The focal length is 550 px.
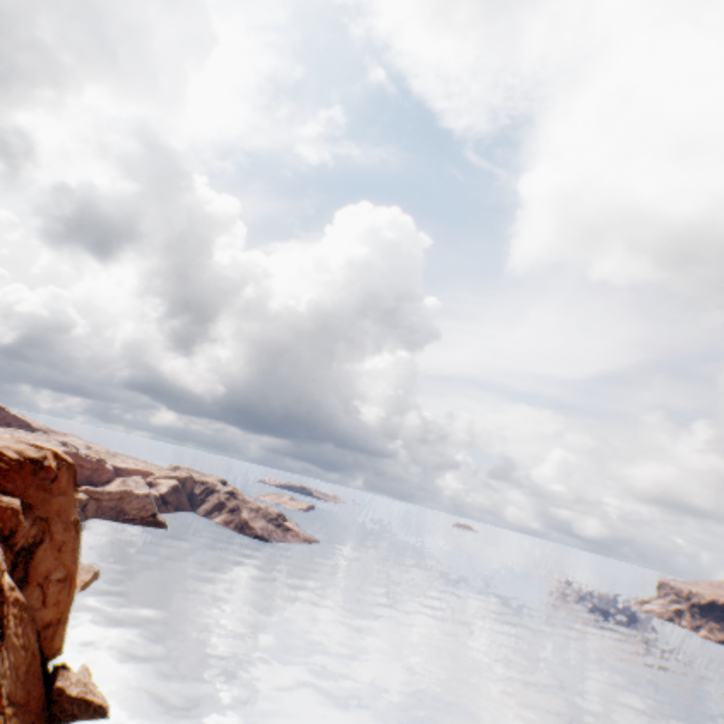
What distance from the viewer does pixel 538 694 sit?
273ft

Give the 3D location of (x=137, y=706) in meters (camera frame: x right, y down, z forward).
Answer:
(-20.51, 31.08, 47.70)

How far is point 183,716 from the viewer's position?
48421 mm

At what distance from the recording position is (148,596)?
76.2 meters

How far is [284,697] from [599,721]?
1839 inches

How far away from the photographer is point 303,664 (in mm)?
68241

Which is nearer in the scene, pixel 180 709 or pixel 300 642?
pixel 180 709

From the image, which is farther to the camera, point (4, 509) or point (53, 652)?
point (53, 652)

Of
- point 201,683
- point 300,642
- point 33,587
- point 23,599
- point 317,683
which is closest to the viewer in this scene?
point 23,599

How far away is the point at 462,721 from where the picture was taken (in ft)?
216

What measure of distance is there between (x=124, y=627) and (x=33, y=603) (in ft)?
60.8

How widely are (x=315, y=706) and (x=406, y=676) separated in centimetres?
2010

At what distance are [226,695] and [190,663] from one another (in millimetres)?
7109

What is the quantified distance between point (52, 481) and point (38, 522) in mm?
4568

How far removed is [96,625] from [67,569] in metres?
13.8

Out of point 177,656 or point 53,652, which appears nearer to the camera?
point 53,652

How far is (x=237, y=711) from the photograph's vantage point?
52.3m

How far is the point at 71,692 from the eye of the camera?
1691 inches

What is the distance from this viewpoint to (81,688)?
4403 centimetres

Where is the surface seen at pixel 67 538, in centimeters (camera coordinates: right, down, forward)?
(-3062, 1827, 5331)

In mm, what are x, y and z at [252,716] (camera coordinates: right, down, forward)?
(-10918, 34037, 52215)

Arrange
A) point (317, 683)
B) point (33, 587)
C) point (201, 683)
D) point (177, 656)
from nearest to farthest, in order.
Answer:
point (33, 587) → point (201, 683) → point (177, 656) → point (317, 683)

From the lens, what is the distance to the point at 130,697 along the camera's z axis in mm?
48724
